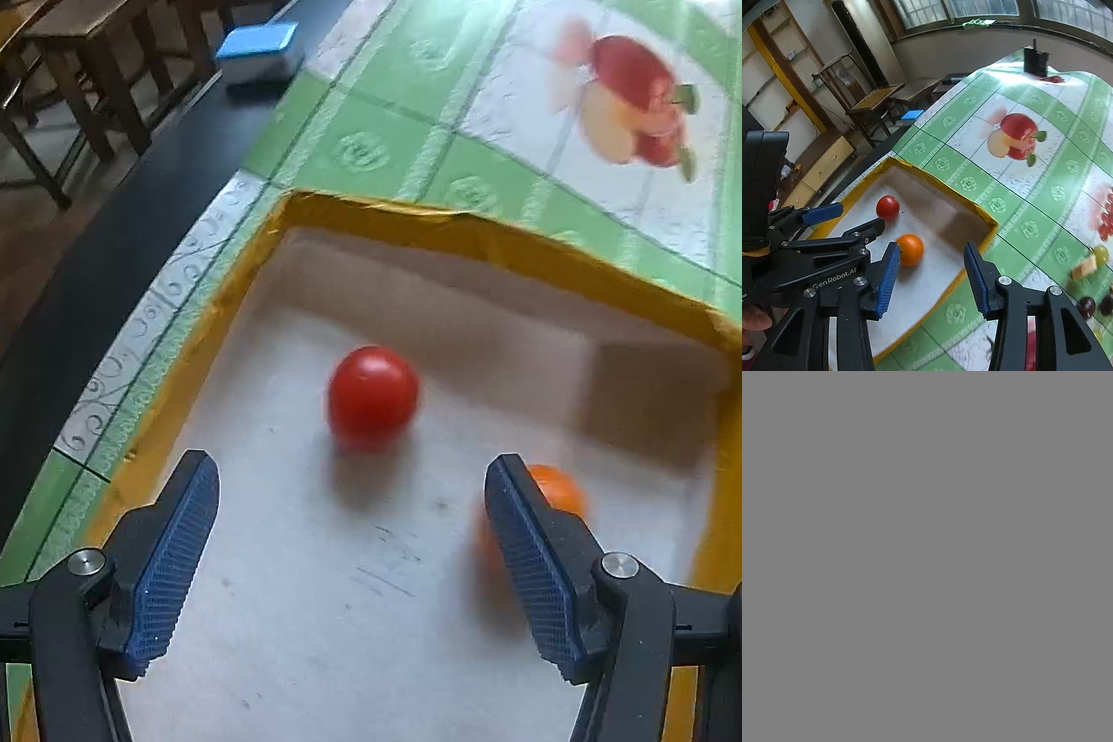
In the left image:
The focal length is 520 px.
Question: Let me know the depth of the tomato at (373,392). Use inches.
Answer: ~6.1 in

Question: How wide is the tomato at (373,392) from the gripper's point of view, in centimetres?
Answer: ~2.9 cm

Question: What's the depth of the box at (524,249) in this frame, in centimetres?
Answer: ~16.0 cm

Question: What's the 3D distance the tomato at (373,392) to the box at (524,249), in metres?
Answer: ~0.067 m

